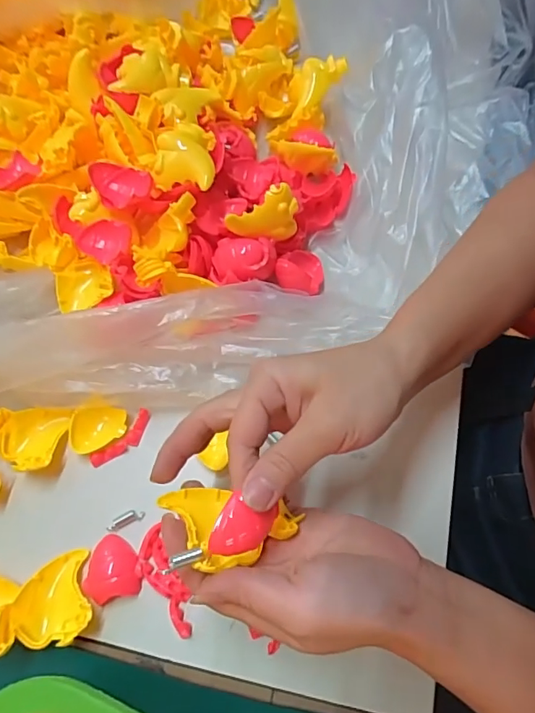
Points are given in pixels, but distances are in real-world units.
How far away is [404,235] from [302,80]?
0.207 m

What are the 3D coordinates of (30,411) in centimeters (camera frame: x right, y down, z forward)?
(-18.3, 4.6, 36.8)

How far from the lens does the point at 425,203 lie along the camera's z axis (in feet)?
1.309

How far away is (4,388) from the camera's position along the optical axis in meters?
0.342

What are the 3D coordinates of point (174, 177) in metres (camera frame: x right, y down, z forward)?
(-0.074, -0.141, 0.389)

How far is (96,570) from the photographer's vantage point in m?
0.322

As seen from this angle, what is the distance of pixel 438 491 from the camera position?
337 millimetres

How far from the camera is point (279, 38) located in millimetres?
526

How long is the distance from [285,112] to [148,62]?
0.135 metres

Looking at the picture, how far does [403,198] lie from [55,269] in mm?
299

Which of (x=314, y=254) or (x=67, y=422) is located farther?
(x=314, y=254)

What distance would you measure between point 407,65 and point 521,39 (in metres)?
0.170

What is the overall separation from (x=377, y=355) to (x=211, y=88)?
1.156 ft

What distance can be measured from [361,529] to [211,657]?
0.149m

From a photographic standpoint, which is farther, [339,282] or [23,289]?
[339,282]

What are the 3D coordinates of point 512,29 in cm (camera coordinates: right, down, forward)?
(26.0, -34.0, 50.2)

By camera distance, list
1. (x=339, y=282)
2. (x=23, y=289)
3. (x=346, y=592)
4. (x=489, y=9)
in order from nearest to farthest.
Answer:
(x=346, y=592) < (x=23, y=289) < (x=339, y=282) < (x=489, y=9)

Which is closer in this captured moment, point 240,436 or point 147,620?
point 240,436

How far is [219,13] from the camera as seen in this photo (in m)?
0.568

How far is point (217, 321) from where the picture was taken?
340 millimetres

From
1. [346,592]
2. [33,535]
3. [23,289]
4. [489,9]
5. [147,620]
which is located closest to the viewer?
[346,592]

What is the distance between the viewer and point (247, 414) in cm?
23.6

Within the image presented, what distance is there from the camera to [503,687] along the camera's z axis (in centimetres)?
20.8
